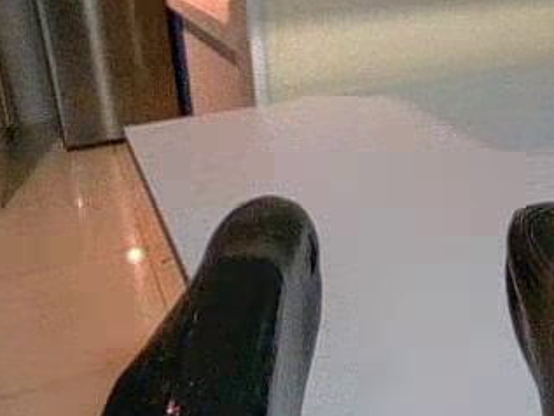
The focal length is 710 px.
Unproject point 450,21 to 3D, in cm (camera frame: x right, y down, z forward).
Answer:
(21.4, -23.1, 85.2)

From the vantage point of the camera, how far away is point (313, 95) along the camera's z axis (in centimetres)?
85.1

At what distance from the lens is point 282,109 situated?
80.8 centimetres

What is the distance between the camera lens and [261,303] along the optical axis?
0.072m

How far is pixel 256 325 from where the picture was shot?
69 millimetres

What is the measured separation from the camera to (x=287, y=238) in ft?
0.289

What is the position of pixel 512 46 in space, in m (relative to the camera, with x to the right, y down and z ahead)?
(0.305, -0.209, 0.880)

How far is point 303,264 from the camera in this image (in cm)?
9.1

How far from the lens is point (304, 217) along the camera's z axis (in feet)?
0.329

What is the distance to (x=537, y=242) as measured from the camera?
0.278ft

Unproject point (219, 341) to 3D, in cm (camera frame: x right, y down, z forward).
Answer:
(-0.5, 1.2, 6.8)

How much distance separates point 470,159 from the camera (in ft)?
1.956
